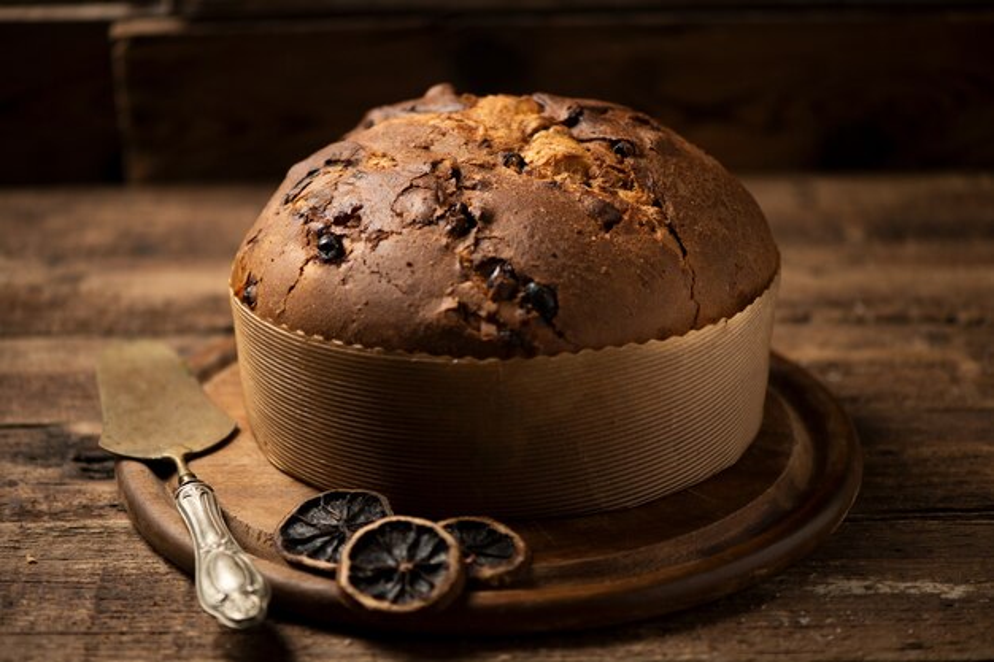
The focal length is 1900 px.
From this vantage point, how far off is the brown paper wrapper?
Answer:
Approx. 28.4 inches.
How wide does the hand have to open to take the dried citrus slice at (402, 565)?
Answer:
Approx. 1.8 inches.
Judging by the image, how wide do you think the panettone at (507, 310) is?
Answer:
Approx. 8.2 inches.
To grasp the engraved knife handle at (221, 561), what opening width is needed?
Answer:
Approx. 0.8 inches.
What is the longest measurement of the brown paper wrapper?
Answer:
Approx. 7.8 inches.
